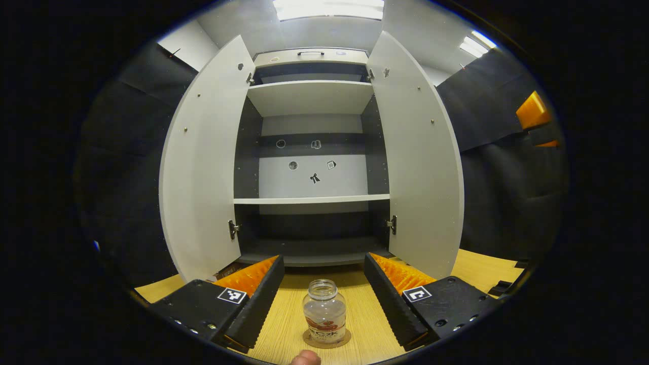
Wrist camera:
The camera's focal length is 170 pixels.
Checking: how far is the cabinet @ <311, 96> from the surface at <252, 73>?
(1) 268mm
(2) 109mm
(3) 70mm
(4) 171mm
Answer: (1) 268mm
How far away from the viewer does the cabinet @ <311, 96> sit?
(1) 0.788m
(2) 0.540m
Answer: (2) 0.540m
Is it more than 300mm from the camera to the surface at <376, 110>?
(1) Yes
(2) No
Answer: (1) Yes
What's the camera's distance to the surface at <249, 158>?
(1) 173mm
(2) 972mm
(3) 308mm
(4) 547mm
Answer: (4) 547mm
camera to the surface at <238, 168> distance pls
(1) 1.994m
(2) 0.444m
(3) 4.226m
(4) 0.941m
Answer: (2) 0.444m
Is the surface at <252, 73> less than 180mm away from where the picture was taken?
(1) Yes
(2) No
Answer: (2) No
